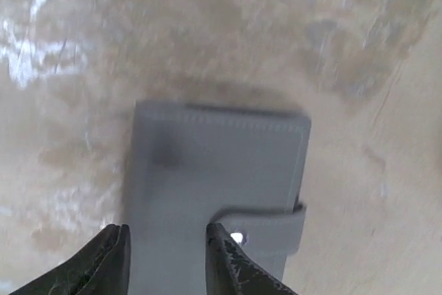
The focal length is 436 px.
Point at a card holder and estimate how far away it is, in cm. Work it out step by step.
Pixel: (214, 181)
Endpoints: (121, 218), (301, 230)
Apparent span = √((301 - 121)² + (230 - 218)²) = 180 px
Real span ≈ 8.3 cm
Distance = focal length × real span / apparent span = 436 × 8.3 / 180 = 20.1 cm
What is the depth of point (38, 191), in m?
0.18
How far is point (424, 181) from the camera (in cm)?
22.6
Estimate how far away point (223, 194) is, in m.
0.19
